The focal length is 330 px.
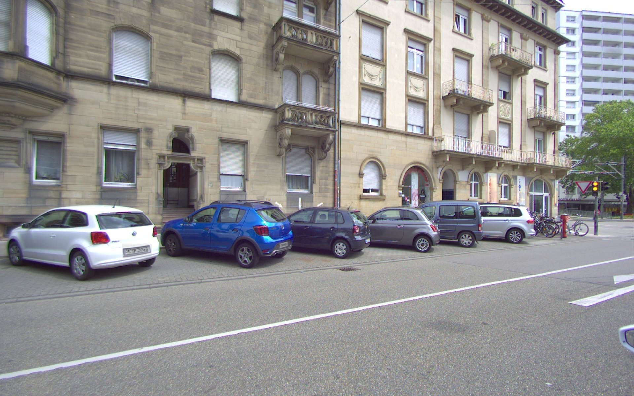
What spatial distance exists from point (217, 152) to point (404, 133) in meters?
11.0

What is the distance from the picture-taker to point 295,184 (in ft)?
54.2

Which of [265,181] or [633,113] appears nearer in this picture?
[265,181]

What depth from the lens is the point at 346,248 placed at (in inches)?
385

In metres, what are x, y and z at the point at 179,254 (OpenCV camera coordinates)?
(-4.03, 1.49, 9.36)

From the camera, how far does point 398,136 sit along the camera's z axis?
19011 millimetres

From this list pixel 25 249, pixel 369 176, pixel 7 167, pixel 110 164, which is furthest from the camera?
pixel 369 176

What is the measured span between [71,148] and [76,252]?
642cm

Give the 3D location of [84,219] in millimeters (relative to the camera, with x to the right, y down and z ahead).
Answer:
(-4800, 381, 6636)

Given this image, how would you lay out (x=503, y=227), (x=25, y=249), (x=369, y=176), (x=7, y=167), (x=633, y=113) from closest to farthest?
(x=25, y=249)
(x=7, y=167)
(x=503, y=227)
(x=369, y=176)
(x=633, y=113)

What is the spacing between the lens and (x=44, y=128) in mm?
10894

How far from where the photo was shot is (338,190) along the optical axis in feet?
55.4

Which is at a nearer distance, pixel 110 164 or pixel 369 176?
pixel 110 164

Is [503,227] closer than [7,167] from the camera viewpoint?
No

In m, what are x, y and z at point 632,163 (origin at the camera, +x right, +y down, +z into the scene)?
(57.81, -6.53, 60.09)

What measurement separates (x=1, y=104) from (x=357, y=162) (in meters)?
14.0

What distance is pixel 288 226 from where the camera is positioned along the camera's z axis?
9.18 metres

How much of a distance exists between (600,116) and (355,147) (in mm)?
71538

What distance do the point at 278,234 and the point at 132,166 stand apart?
7404 mm

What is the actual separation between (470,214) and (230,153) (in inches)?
402

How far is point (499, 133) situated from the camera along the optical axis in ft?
81.3

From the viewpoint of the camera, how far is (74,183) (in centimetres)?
1128

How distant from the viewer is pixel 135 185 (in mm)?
12245
